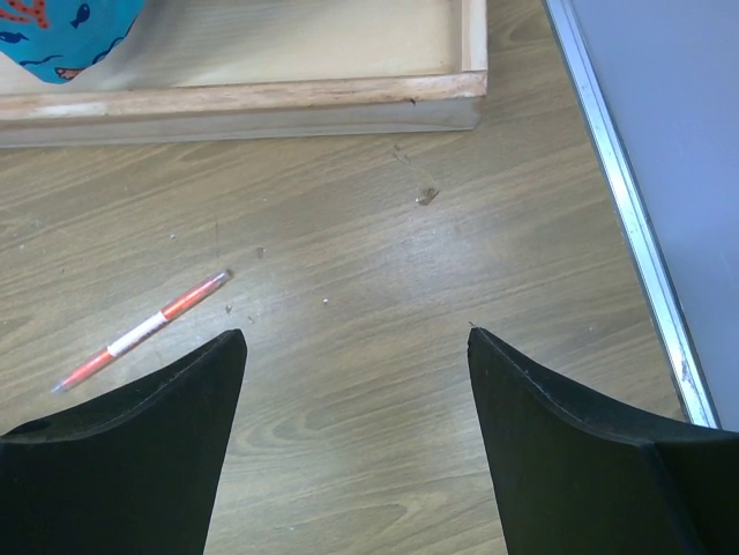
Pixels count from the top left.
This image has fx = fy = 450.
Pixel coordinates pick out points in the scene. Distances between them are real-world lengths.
Q: Let me check the distance from pixel (101, 140) to pixel (707, 205).
A: 0.42 meters
Q: What's the distance to pixel (632, 60) from the camera position?
A: 0.31 meters
Q: Checking: how far is pixel (486, 275) from my camera right now?
A: 0.31 meters
Q: Find the distance between pixel (101, 140) and the camera.
A: 0.33 meters
Q: Tell me the distance between the camera and pixel (305, 446).
A: 0.32 meters
Q: Given 0.6 meters, is pixel (321, 187) nearer the camera than that? Answer yes or no.
A: Yes
Q: Report the point-to-point distance between pixel (305, 446) and pixel (591, 217).
A: 0.25 meters
